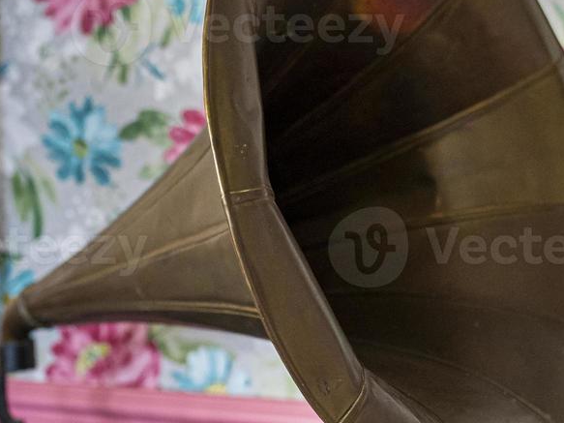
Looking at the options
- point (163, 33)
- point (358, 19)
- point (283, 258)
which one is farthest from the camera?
point (163, 33)

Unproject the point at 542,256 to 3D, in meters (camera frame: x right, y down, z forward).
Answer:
(0.26, 0.05, 0.97)

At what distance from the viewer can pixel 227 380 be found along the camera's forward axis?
1321mm

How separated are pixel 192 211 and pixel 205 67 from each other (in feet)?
0.77

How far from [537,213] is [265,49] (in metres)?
0.32

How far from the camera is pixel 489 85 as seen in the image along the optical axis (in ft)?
3.20

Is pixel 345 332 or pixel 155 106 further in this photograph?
pixel 155 106

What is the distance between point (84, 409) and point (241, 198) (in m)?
0.84

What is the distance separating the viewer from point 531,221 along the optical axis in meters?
0.98

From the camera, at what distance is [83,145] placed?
1425mm

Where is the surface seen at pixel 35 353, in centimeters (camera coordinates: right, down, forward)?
(-34, 20, 125)

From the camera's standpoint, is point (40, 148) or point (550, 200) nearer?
point (550, 200)

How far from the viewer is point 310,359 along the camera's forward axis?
67cm

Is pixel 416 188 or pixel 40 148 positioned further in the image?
pixel 40 148

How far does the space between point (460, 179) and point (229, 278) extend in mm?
291

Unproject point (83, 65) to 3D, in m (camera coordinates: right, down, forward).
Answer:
(-0.31, -0.23, 1.43)

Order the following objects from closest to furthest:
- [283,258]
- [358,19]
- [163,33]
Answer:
1. [283,258]
2. [358,19]
3. [163,33]

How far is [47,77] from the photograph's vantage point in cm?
146

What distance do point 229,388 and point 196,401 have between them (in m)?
0.05

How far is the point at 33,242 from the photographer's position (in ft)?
4.82

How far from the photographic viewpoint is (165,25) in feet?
4.48

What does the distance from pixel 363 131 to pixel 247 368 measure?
44 centimetres

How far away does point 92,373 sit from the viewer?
142 cm
